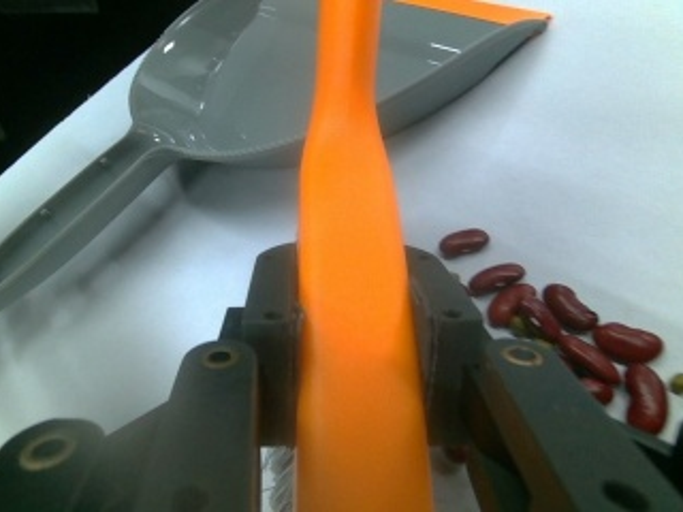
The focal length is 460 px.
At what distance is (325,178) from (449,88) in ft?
0.384

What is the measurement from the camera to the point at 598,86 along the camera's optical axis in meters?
0.170

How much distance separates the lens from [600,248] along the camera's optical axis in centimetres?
13.9

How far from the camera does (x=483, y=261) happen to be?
149mm

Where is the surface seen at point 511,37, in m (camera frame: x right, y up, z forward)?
(0.065, 0.084, 0.183)

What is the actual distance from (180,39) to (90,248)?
13.2 cm

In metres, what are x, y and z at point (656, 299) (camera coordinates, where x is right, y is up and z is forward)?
(0.082, -0.011, 0.127)

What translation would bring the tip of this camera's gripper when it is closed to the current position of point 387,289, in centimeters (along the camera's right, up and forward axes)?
(0.9, 0.3, -3.0)

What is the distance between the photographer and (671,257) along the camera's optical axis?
0.431ft

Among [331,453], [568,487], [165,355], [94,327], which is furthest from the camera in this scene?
[94,327]

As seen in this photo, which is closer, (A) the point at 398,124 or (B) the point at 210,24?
(A) the point at 398,124

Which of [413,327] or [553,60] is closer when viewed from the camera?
[413,327]

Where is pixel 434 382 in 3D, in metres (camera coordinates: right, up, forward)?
(0.015, -0.021, 0.078)

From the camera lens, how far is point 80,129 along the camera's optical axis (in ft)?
0.987

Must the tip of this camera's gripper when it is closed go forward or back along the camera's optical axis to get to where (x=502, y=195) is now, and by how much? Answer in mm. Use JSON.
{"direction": "forward", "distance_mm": 47}

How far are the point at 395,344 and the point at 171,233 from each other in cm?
15.8

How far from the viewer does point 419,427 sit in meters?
0.076

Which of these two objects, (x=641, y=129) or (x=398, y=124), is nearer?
(x=641, y=129)

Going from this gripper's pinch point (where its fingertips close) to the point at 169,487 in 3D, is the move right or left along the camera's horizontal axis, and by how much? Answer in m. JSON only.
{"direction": "left", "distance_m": 0.017}

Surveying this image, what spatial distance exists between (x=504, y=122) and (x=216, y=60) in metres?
0.177

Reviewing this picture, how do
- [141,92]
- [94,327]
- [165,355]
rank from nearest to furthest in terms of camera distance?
1. [165,355]
2. [94,327]
3. [141,92]

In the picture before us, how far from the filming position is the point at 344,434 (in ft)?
0.240

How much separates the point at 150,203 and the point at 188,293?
0.221 ft

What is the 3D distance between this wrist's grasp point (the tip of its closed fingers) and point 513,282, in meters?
0.059

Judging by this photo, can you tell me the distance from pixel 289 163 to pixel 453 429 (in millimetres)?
137

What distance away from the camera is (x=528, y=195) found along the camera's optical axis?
6.16 inches

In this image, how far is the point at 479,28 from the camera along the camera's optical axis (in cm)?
20.1
